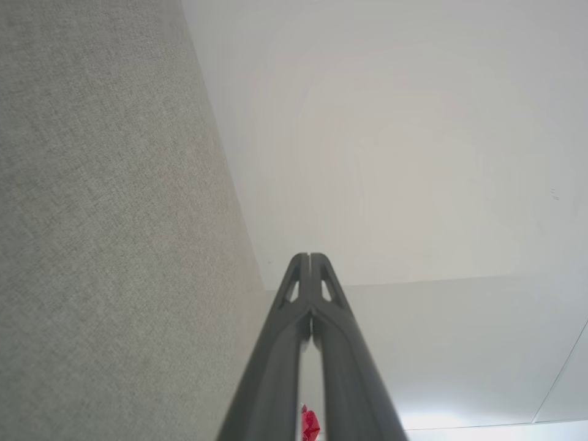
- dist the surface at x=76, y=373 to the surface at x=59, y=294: 4.4 cm
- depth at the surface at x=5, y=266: 13.5 cm
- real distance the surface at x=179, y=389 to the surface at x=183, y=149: 20.7 cm
